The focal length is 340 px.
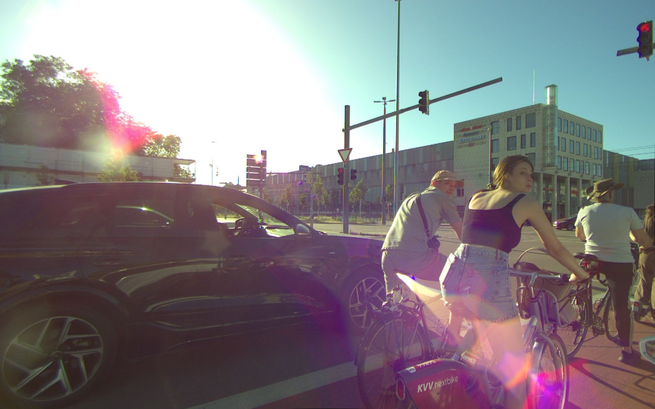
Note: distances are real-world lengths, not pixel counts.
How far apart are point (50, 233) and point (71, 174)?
4739 centimetres

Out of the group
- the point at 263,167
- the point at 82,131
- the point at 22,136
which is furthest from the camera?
the point at 82,131

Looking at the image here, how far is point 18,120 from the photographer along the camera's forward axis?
49901 mm

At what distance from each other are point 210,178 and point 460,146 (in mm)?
53282

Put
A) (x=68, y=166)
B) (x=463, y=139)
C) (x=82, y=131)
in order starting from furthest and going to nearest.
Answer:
(x=463, y=139) → (x=82, y=131) → (x=68, y=166)

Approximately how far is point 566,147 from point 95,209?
8036 centimetres

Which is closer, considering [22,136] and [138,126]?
[22,136]

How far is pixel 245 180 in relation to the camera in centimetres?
3251

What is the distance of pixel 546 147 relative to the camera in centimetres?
5951

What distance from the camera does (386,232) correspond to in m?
2.64

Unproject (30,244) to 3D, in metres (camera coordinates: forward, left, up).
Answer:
(2.49, 2.22, -0.27)

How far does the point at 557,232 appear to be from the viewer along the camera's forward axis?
1.74m

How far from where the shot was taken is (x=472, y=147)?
7027 cm

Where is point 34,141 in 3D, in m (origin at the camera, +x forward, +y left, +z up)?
(38.16, 33.58, 7.11)

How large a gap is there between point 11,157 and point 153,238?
48.3 m

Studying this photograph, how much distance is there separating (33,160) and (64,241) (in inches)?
1842

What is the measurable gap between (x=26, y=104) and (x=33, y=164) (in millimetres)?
12421

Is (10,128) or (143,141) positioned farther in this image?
(143,141)

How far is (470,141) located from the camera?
70.4 metres

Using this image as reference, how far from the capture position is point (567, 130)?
6617cm

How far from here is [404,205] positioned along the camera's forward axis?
8.71 ft

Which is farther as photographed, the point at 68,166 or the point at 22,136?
the point at 22,136

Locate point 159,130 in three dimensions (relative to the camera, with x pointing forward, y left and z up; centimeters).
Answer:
(6790, 3445, 1488)
